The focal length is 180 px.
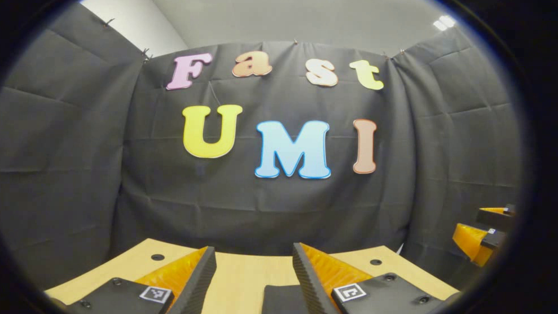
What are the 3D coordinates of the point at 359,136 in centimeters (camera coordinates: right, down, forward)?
(50.0, -14.3, 104.0)

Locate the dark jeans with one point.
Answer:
(282, 309)

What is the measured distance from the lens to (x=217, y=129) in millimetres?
1014

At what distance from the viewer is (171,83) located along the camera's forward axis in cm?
108.9

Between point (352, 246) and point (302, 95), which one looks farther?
point (302, 95)

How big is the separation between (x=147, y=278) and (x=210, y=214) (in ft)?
2.982

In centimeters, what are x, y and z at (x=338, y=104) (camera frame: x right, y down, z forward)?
(39.0, -38.5, 108.3)

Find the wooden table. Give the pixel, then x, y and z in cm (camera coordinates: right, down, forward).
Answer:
(236, 279), at (-14.0, 51.6, 51.0)

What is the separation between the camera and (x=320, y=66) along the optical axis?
1157mm

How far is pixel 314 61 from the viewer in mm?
1169

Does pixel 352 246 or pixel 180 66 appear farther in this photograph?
pixel 180 66

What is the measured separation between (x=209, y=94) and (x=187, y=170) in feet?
1.918

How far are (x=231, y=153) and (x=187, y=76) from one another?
799 mm

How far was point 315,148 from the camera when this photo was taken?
99.6 centimetres

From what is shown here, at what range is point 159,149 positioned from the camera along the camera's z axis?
975mm

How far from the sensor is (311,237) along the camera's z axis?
88.2cm

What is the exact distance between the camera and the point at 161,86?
1082 millimetres

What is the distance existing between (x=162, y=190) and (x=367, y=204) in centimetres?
123.8
